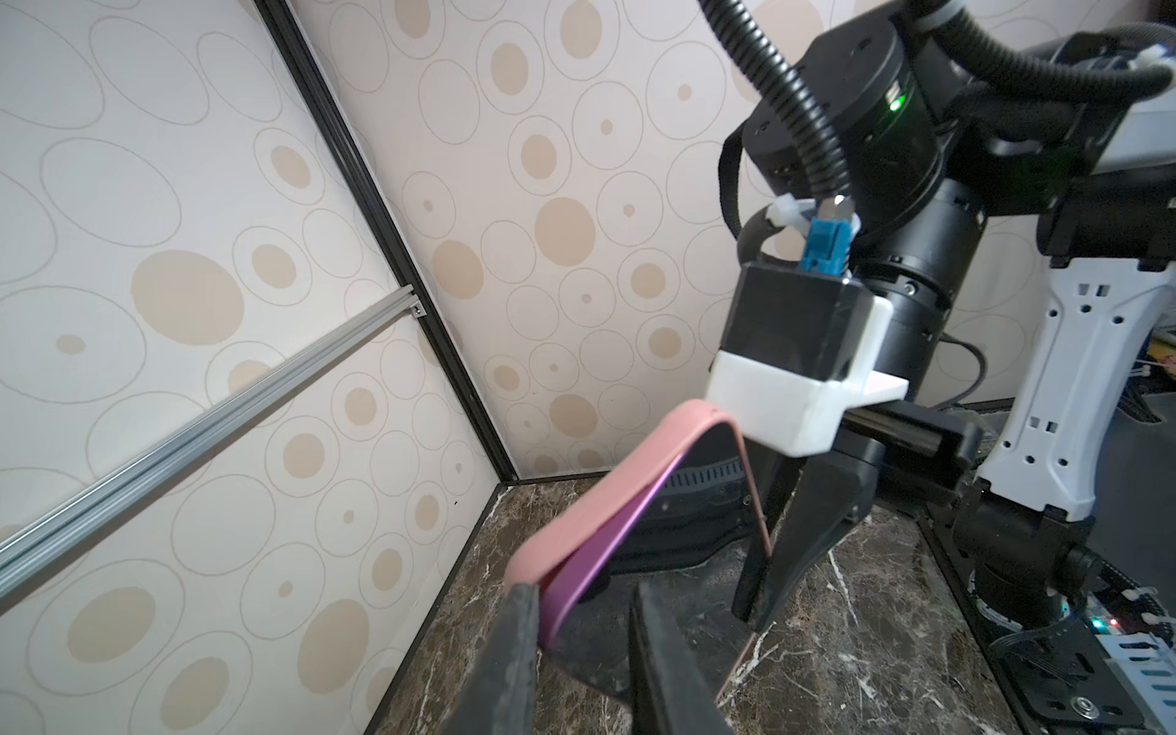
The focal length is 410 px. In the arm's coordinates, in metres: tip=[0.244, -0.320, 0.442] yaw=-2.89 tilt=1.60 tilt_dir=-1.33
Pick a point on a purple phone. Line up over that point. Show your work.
Purple phone: pixel (605, 547)
Spot straight below the gripper: (579, 605)
Offset right in the image ≈ 0.010 m
Offset up in the image ≈ 0.004 m
Image right, in the arm's axes = (cos(yaw), sin(yaw)) = (cos(-2.89), sin(-2.89)) = (-0.969, -0.249)
Image up, in the arm's axes = (-sin(yaw), cos(yaw)) = (0.249, -0.969)
Move = offset right × image right + offset up × image up = 0.010 × (-0.969, -0.249) + 0.004 × (0.249, -0.969) = (-0.009, -0.006) m
Target = tip + move = (0.244, -0.320) + (-0.009, -0.006) = (0.235, -0.326) m
Length of the move = √((-0.009)² + (-0.006)²) = 0.011 m
Lined up before moving (within 0.02 m)? 0.011 < 0.02, so yes
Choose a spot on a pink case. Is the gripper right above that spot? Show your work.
Pink case: pixel (605, 497)
Spot straight below the gripper: (579, 605)
Offset right in the image ≈ 0.013 m
Offset up in the image ≈ 0.013 m
Image right, in the arm's axes = (cos(yaw), sin(yaw)) = (cos(-2.89), sin(-2.89)) = (-0.969, -0.249)
Image up, in the arm's axes = (-sin(yaw), cos(yaw)) = (0.249, -0.969)
Move = offset right × image right + offset up × image up = 0.013 × (-0.969, -0.249) + 0.013 × (0.249, -0.969) = (-0.009, -0.016) m
Target = tip + move = (0.244, -0.320) + (-0.009, -0.016) = (0.235, -0.336) m
Length of the move = √((-0.009)² + (-0.016)²) = 0.018 m
Lined up (within 0.02 m)? 0.018 < 0.02, so yes
